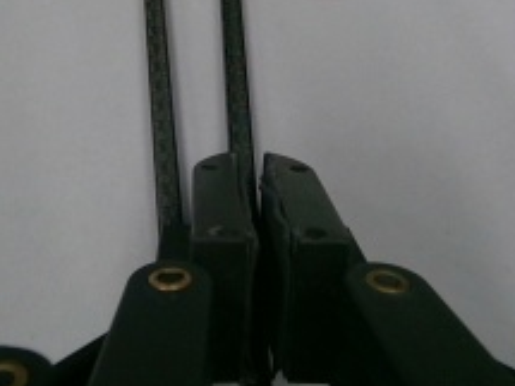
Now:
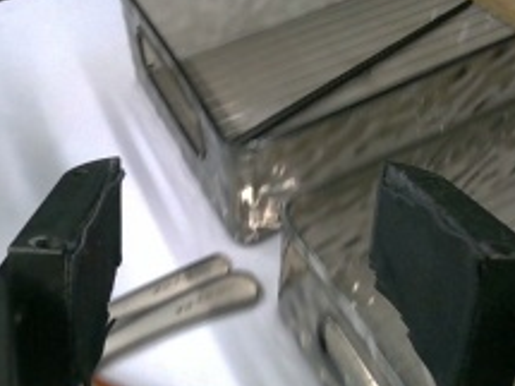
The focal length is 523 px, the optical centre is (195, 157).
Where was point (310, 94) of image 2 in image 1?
out of view
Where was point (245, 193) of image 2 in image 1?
out of view
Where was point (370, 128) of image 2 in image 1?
out of view
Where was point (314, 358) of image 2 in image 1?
out of view
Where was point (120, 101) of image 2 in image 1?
out of view
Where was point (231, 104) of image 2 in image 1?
out of view
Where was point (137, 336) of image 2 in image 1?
out of view
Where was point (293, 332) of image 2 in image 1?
out of view
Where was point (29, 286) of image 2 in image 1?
on the gripper
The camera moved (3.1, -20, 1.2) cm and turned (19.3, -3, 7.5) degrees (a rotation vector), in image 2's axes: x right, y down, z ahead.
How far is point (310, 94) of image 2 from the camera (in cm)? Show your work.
Same point in image 1: out of view, so can't triangulate
Estimated depth ≈ 31.9 cm
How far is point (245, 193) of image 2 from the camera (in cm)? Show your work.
Same point in image 1: out of view, so can't triangulate
Estimated depth ≈ 22.1 cm
